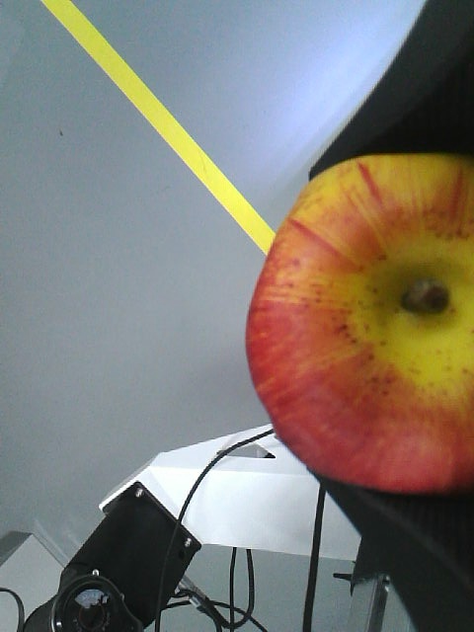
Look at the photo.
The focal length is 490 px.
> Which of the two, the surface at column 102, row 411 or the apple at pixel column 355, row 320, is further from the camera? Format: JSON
{"value": "surface at column 102, row 411"}
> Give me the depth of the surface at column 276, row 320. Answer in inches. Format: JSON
{"value_in": 3.5}
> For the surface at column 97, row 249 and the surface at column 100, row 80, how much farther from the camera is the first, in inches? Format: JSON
{"value_in": 7.4}
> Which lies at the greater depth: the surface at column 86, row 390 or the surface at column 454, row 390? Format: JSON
{"value": "surface at column 86, row 390"}
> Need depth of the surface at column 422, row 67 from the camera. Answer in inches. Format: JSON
{"value_in": 2.8}
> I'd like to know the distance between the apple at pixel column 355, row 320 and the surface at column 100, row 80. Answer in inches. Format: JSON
{"value_in": 51.4}
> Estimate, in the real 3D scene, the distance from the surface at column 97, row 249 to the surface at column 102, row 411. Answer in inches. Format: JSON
{"value_in": 22.5}
